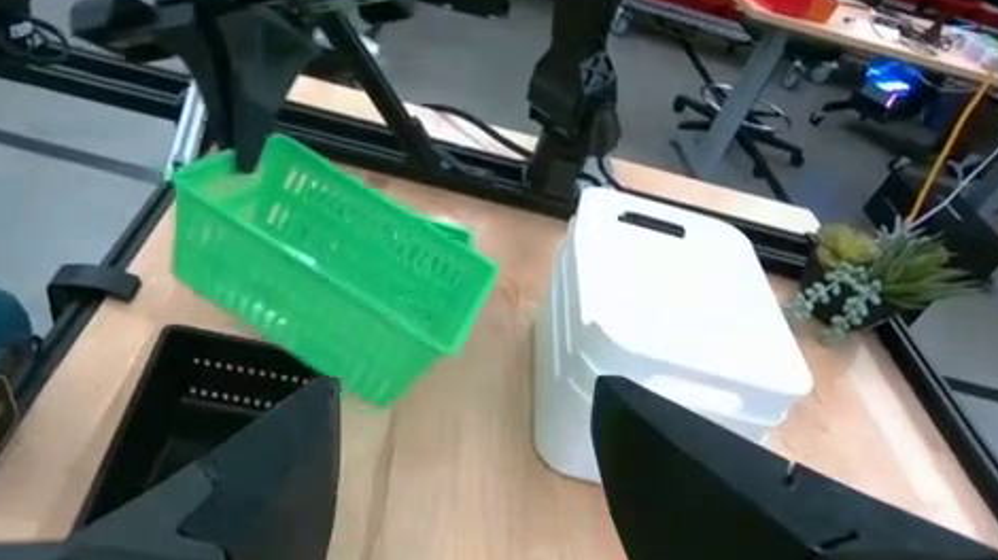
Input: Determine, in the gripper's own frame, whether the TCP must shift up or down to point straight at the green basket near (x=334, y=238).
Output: down
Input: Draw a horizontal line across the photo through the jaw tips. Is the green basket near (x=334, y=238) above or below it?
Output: above
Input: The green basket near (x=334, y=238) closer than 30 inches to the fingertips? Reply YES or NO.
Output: YES
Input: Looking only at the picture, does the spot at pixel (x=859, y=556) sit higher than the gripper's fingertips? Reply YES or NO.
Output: NO
